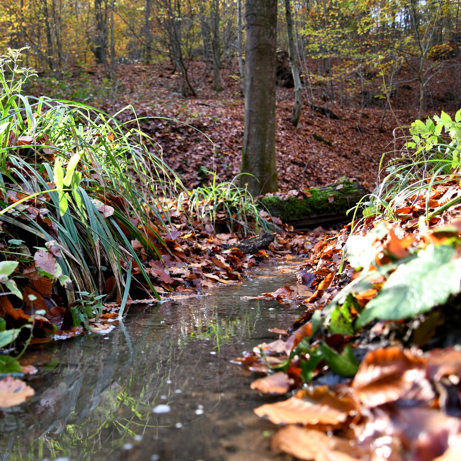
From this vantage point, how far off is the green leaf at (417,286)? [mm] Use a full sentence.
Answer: The range from the camera to the green leaf at (417,286) is 379 mm.
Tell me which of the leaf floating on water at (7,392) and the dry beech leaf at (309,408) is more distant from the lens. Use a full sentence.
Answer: Between the leaf floating on water at (7,392) and the dry beech leaf at (309,408), the one lying at greater depth is the leaf floating on water.
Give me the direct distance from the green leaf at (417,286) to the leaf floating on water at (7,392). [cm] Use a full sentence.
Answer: The actual distance between the green leaf at (417,286) and the leaf floating on water at (7,392) is close to 39.4 cm.
